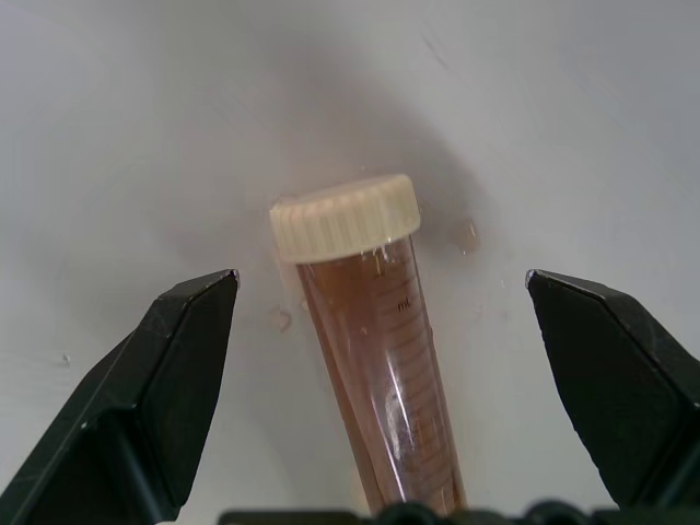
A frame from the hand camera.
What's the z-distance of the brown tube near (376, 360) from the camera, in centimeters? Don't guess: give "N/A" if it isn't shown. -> Around 10.7 centimeters
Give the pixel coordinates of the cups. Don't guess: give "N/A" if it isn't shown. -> N/A
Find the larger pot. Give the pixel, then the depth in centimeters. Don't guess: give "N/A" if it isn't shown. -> N/A
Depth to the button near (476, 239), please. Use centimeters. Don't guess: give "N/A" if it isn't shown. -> N/A
